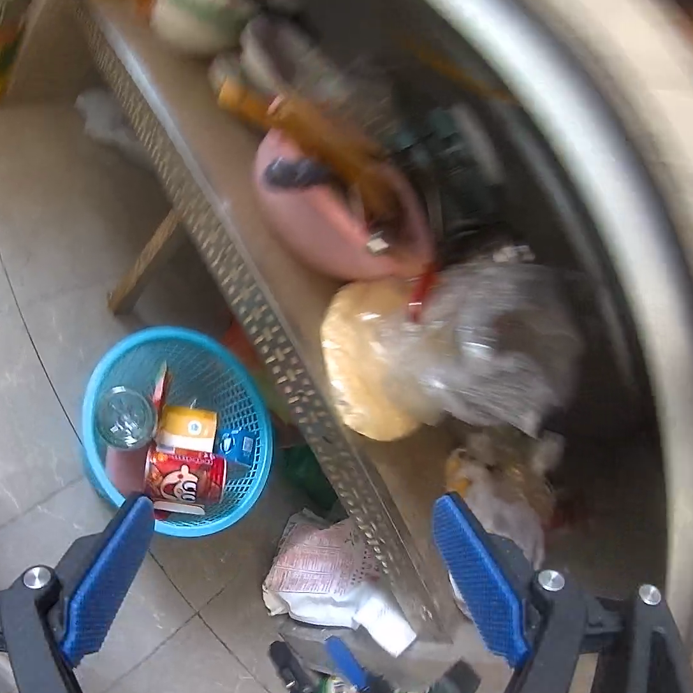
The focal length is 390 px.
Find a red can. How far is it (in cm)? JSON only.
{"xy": [184, 481], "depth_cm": 47.6}
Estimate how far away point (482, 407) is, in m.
0.327
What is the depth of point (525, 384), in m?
0.307
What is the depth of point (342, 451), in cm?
41.0
